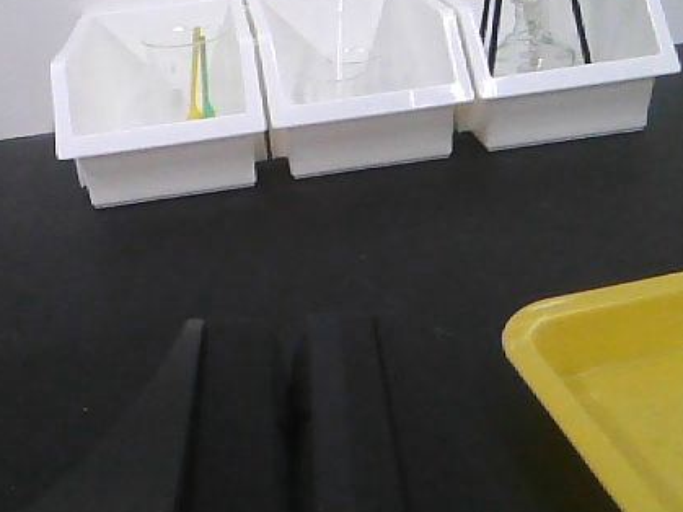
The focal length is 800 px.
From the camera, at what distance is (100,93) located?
0.66 metres

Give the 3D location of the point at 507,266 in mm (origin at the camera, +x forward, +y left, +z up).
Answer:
(504, -101, -6)

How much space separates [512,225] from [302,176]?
175 mm

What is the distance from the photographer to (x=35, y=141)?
2.524ft

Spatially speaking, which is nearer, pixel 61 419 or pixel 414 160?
pixel 61 419

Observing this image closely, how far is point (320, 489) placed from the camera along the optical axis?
0.08 m

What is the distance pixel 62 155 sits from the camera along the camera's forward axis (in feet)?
1.86

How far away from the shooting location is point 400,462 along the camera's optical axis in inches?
3.37

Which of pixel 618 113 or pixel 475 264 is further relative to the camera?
pixel 618 113

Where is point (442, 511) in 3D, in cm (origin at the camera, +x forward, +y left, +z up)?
(7.9, -0.9, -2.4)

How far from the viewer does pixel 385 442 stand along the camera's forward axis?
88mm

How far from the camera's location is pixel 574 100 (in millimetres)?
636

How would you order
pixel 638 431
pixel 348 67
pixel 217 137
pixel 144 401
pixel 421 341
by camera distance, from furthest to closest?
pixel 348 67, pixel 217 137, pixel 421 341, pixel 638 431, pixel 144 401

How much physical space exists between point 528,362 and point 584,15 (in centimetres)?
45.3

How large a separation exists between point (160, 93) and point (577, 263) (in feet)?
1.35

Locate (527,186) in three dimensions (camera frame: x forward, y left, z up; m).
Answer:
(0.598, -0.135, 0.051)

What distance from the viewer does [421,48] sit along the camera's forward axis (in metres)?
0.67

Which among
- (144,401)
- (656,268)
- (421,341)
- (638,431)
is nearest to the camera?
(144,401)

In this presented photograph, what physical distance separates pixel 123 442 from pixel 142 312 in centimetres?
41.3

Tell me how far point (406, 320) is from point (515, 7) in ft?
1.15

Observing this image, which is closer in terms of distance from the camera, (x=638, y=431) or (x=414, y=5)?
(x=638, y=431)

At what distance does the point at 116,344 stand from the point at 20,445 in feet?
0.27

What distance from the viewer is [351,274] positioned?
1.667 ft
